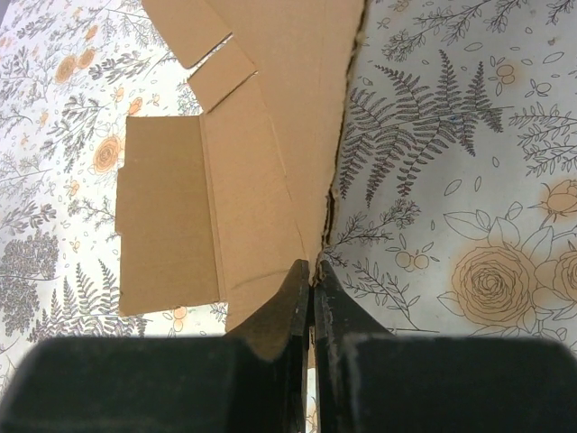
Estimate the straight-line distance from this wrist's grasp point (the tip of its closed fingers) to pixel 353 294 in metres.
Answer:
0.089

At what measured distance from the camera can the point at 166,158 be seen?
30.2 cm

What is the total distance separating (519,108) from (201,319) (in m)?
0.243

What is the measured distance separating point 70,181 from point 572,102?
1.437ft

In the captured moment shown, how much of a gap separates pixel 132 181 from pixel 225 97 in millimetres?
104

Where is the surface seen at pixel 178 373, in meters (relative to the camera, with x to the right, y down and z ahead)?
(-0.009, 0.013, 0.032)

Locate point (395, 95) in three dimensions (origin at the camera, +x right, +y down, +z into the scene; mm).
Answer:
(70, -79, 252)

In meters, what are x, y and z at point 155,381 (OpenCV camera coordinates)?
(-0.011, 0.013, 0.032)

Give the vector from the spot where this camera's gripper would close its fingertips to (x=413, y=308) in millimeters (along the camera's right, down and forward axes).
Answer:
(59, 31, 60)

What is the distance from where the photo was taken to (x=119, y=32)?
457 mm

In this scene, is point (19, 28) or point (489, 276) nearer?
point (489, 276)

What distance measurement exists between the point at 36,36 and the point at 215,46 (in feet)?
1.236

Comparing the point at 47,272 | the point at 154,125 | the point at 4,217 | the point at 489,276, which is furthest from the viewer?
the point at 4,217

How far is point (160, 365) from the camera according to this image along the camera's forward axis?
0.033 metres

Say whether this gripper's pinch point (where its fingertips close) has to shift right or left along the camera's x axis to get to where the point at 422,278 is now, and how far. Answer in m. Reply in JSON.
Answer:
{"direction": "right", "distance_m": 0.065}

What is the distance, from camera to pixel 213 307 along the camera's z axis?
0.279 m

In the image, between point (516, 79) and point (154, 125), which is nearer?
point (516, 79)

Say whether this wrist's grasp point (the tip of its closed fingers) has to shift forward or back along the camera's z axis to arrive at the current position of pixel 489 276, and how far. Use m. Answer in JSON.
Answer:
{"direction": "forward", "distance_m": 0.045}

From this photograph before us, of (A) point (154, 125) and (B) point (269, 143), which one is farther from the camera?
(A) point (154, 125)

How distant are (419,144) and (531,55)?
7.9cm

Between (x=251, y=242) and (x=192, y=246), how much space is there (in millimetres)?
40

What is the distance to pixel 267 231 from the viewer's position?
0.249 metres

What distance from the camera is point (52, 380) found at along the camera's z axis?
0.033 metres

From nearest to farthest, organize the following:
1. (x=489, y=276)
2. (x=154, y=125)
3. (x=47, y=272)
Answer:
(x=489, y=276)
(x=154, y=125)
(x=47, y=272)

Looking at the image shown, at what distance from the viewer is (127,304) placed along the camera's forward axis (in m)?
0.233

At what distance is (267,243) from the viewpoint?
24.5cm

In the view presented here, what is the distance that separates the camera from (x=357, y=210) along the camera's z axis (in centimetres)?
24.2
